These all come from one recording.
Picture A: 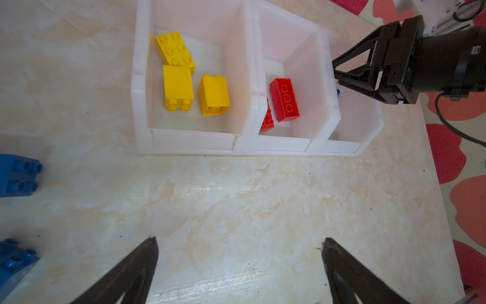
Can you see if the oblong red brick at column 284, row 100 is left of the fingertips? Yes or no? No
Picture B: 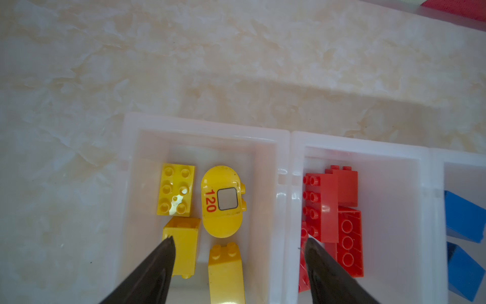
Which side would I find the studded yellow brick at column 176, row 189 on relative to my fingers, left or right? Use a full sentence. To grasp the studded yellow brick at column 176, row 189, the jaws have to slide left.
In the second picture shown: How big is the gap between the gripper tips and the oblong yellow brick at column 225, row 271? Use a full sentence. The gap between the jaw tips and the oblong yellow brick at column 225, row 271 is about 0.086m.
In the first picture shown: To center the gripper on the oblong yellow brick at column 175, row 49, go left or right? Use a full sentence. With the gripper as reference, the oblong yellow brick at column 175, row 49 sits to the left.
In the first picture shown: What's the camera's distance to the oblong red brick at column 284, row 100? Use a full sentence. The depth of the oblong red brick at column 284, row 100 is 0.276m.
